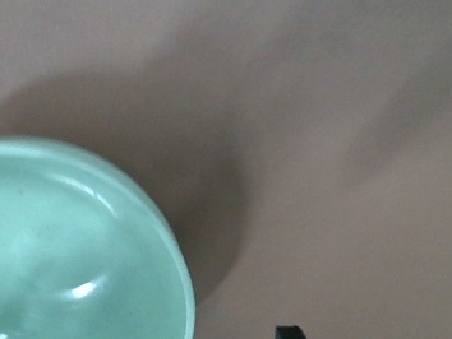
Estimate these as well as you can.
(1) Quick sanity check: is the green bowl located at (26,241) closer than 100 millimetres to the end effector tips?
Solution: yes
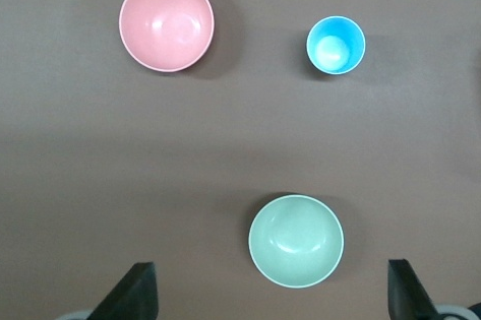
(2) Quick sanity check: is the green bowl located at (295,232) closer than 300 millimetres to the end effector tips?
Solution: no
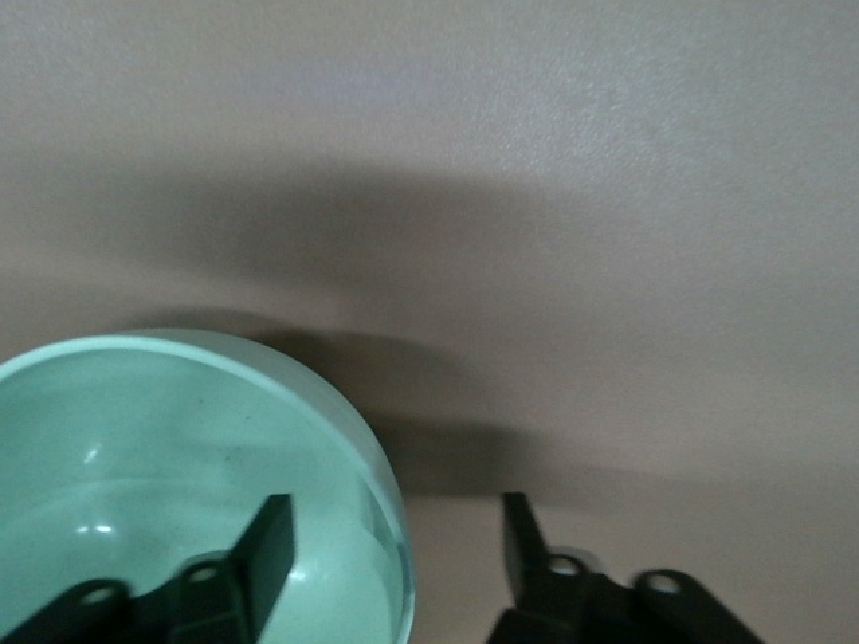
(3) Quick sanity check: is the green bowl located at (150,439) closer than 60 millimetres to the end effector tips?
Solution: no
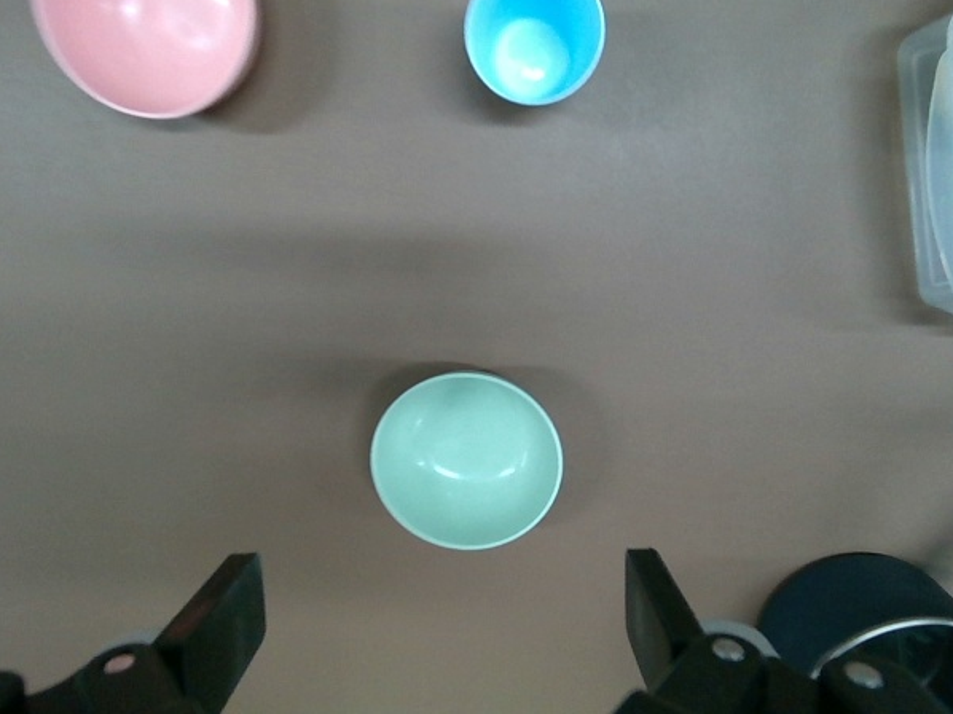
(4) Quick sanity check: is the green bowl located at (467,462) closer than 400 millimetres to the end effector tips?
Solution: yes
